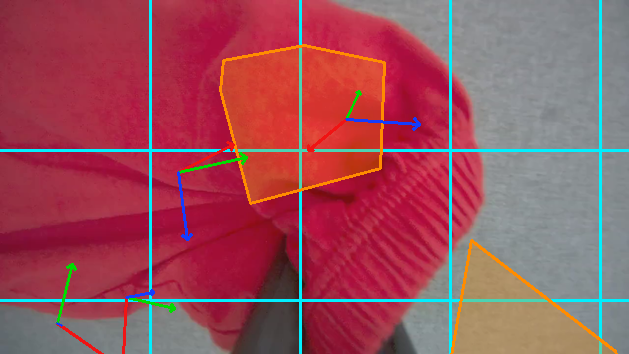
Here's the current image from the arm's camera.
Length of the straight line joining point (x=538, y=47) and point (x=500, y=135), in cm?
Just about 4.4 cm.
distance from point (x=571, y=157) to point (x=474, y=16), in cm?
I'd say 8.7 cm.
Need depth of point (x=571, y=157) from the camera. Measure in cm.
Around 11.9 cm.
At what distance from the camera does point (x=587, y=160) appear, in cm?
12.0 cm from the camera.
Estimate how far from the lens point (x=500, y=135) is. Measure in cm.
It's roughly 11.3 cm from the lens.
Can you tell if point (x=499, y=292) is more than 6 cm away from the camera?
yes
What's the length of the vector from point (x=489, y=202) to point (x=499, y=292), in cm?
The distance is about 5.0 cm.
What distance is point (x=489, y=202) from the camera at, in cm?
I'd say 11.7 cm.
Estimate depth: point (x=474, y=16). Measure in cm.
It's roughly 10.4 cm from the lens.
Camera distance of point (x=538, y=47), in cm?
About 10.9 cm from the camera.
